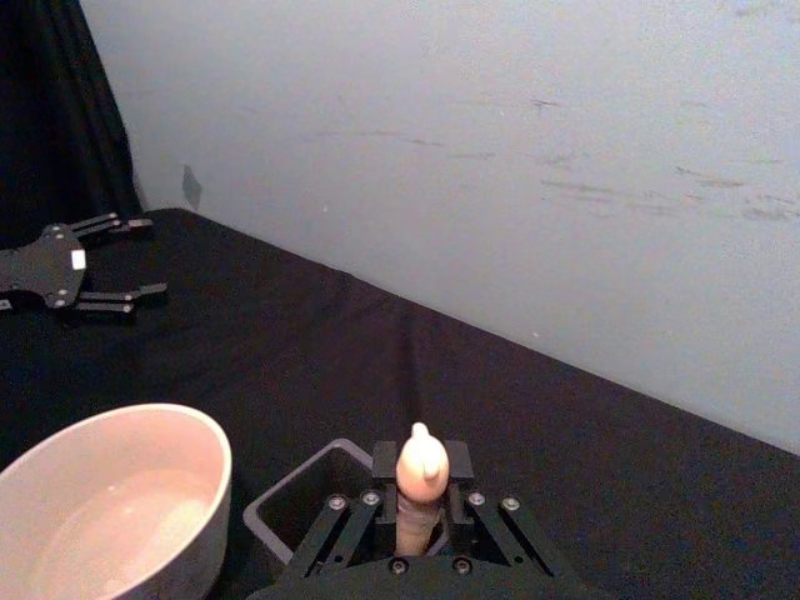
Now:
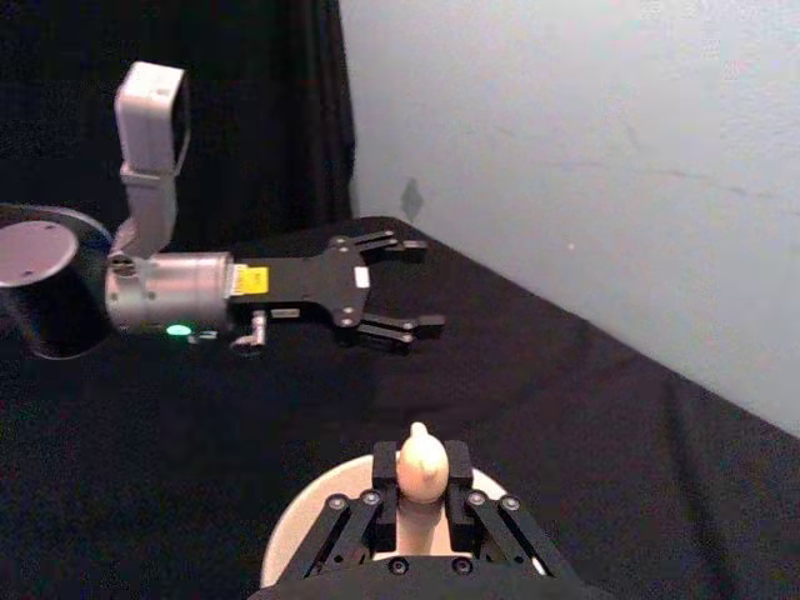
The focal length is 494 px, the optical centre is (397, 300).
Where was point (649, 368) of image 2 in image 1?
[394, 305]
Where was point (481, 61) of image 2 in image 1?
[216, 44]
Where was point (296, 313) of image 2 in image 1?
[7, 303]
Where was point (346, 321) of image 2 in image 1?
[60, 303]
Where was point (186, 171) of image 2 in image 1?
out of view
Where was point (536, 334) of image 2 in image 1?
[302, 294]
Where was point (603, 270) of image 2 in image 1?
[351, 227]
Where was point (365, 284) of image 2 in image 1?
[82, 265]
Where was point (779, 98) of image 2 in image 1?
[425, 62]
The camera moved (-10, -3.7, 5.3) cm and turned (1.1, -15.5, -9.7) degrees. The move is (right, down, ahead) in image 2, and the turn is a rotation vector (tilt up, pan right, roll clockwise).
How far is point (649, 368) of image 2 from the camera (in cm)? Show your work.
Match in image 1: (394, 305)
Lens distortion: small
With the camera's turn undone = (394, 305) rotated by (-1.1, 15.5, 9.7) degrees = (528, 326)
Shift in x = 528 - 649 = -121 px
Pixels from centre = 528 - 397 = 131 px
Depth = (focal length * move right - pixels from centre * move ahead) / shift = (494 * (-10) - 131 * 5.3) / (-121) = (-4940 - 694.3) / (-121) = -5634.3 / (-121) = 46.6 cm
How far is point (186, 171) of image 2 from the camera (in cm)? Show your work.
Match in image 1: out of view, so can't triangulate
Estimated depth: about 85.8 cm
